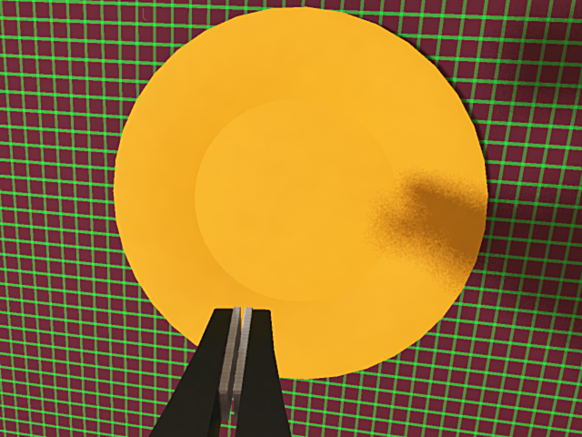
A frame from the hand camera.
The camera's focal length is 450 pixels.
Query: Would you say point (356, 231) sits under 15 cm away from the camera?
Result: No.
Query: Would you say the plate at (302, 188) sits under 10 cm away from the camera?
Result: No.
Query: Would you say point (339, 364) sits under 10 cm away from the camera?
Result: No.
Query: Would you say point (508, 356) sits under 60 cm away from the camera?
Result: Yes.
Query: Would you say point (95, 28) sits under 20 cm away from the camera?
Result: No.
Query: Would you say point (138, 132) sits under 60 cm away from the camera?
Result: Yes.
